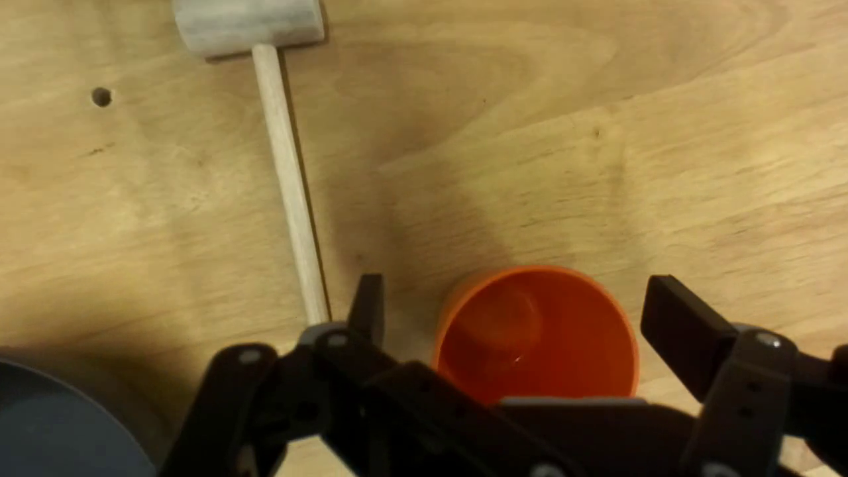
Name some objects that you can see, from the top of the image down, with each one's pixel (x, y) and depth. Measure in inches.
wooden mallet: [209, 28], 8.6 in
orange cup: [531, 330], 10.1 in
dark gray bowl: [65, 417], 9.5 in

